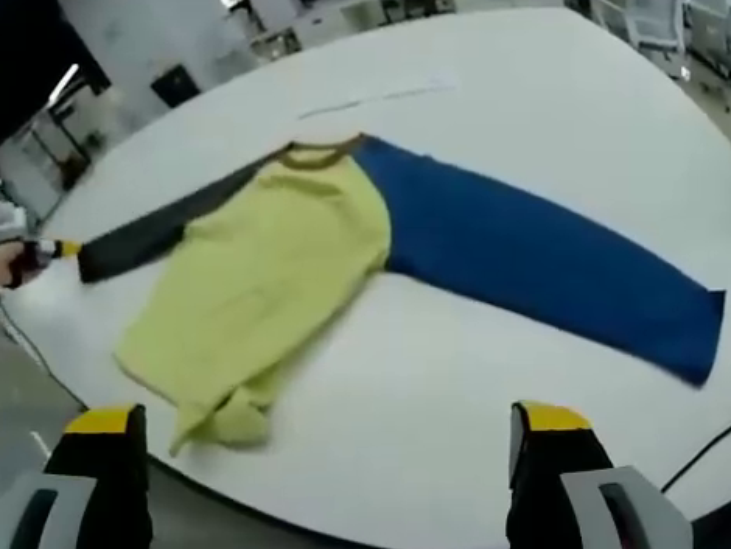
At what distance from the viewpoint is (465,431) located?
186 millimetres

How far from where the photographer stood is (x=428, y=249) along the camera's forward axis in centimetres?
27.8

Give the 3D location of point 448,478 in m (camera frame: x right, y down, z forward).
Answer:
(0.054, 0.125, 0.171)

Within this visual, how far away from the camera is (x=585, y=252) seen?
22.5cm

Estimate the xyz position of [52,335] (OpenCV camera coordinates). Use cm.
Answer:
(-61.3, 13.1, 42.5)

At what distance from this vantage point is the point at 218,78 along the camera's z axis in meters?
2.409

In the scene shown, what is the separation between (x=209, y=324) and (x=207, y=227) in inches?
6.31

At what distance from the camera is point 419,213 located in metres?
0.306

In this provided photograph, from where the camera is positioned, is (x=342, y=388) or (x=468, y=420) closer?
(x=468, y=420)

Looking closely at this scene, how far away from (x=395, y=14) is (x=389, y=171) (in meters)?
4.421

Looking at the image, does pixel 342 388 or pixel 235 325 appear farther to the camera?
pixel 235 325

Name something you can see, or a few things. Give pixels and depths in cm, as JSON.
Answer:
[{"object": "white table", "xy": [489, 76], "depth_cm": 44.3}, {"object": "dark sleeve", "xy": [170, 230], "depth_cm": 44.7}, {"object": "garment", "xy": [286, 263], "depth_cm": 31.6}, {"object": "blue sleeve", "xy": [534, 263], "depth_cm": 23.7}]

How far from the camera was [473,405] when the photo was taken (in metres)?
0.195

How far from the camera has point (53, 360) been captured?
376 millimetres

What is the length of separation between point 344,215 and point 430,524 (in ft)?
0.921

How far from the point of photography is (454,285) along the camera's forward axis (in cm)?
25.1

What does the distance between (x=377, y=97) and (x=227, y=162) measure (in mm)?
291

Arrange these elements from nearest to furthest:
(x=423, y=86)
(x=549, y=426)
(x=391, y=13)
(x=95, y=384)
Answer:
1. (x=549, y=426)
2. (x=95, y=384)
3. (x=423, y=86)
4. (x=391, y=13)
